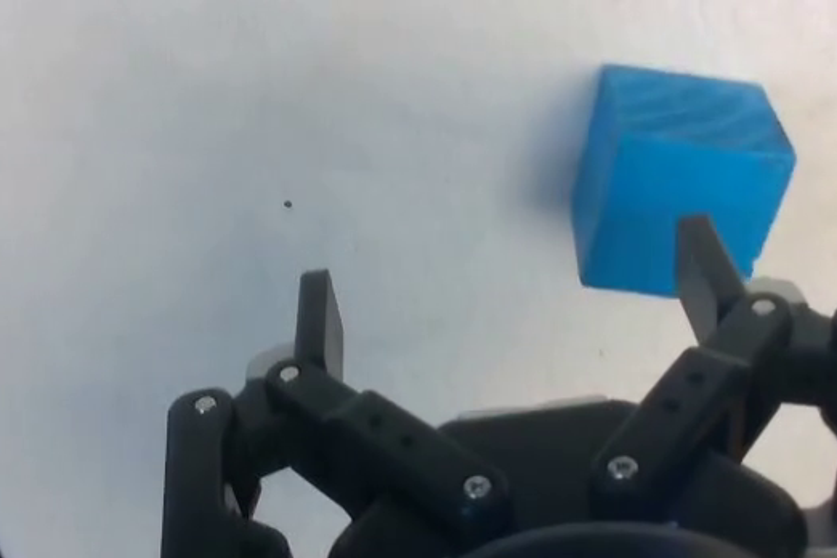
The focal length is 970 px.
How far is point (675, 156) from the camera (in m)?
0.27
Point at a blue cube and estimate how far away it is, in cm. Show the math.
Location: (680, 178)
Endpoints: (667, 296), (698, 76)
Span in the image = √((698 - 667)² + (296 - 76)²) = 222 px
Physical span ≈ 6.7 cm
Distance = focal length · physical span / span in the image = 970 · 6.7 / 222 = 29.3 cm
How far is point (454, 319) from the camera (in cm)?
36.8
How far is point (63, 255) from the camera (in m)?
0.37
